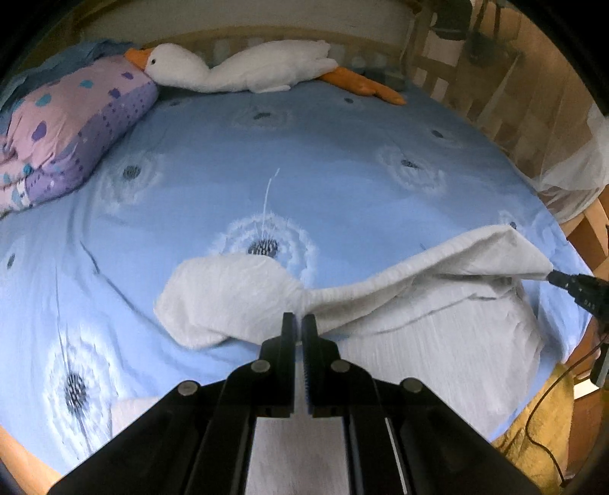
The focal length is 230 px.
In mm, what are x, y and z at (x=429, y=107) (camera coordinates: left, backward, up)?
(-612, -759, 692)

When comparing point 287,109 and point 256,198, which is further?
point 287,109

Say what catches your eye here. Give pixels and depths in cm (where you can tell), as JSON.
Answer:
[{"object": "blue bedsheet", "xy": [304, 171], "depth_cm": 37.6}, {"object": "wooden headboard", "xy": [236, 36]}, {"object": "slatted wooden rail", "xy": [451, 71]}]

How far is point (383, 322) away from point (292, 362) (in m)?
0.18

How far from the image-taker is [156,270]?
0.817 ft

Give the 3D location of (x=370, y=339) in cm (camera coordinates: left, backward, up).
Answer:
(-7.8, -22.1, -8.1)

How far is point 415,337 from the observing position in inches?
8.81

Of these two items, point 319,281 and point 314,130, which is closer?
point 319,281

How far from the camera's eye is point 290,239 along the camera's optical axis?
0.29 metres

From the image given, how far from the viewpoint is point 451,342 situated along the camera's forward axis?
221mm

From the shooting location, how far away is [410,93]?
84.2 cm

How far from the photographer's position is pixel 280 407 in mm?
63

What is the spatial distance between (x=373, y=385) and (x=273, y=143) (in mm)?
458

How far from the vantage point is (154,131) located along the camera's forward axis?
444 mm

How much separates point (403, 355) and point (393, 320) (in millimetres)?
41

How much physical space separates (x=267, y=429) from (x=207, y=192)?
318 millimetres

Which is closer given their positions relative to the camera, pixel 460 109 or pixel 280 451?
pixel 280 451

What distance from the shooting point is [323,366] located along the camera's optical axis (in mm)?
78
